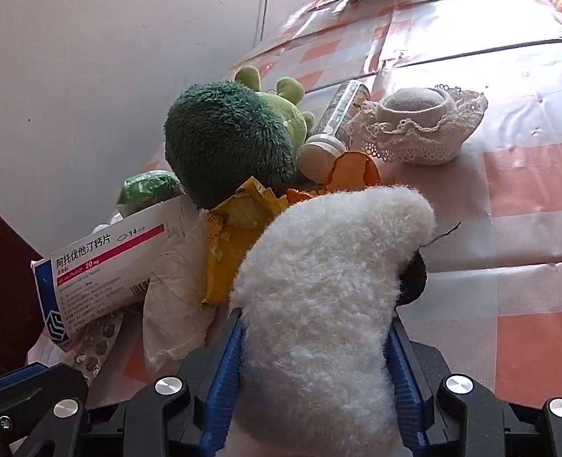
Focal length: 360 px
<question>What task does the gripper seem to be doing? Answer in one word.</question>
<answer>Grasping</answer>
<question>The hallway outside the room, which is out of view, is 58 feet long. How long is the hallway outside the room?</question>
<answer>The hallway is 58 feet long.</answer>
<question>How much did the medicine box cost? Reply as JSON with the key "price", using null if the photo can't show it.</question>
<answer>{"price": null}</answer>
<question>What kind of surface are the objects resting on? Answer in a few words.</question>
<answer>A checked cloth or sheet</answer>
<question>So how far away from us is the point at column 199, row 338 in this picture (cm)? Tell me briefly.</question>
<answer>Maybe 18.3cm.</answer>
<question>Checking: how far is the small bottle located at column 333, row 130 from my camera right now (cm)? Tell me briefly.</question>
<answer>I'd estimate 23.7cm.</answer>
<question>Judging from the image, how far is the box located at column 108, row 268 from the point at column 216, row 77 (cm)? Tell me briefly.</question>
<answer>The distance is about 77.9cm.</answer>
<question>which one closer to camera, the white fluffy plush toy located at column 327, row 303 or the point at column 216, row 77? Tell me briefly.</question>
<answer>The white fluffy plush toy located at column 327, row 303 is closer.</answer>
